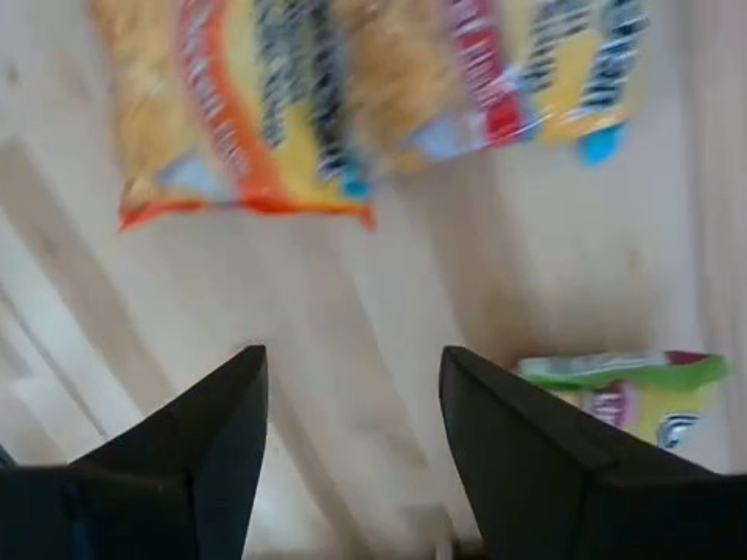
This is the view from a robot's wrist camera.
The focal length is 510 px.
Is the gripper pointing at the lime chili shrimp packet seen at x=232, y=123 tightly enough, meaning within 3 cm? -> Nope.
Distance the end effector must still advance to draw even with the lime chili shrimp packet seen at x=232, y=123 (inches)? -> 4.4 in.
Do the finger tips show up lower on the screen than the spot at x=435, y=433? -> Nope.
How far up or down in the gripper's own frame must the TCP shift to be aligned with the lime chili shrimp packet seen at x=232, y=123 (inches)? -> 1.8 in up.
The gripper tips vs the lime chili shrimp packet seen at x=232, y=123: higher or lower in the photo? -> Lower.
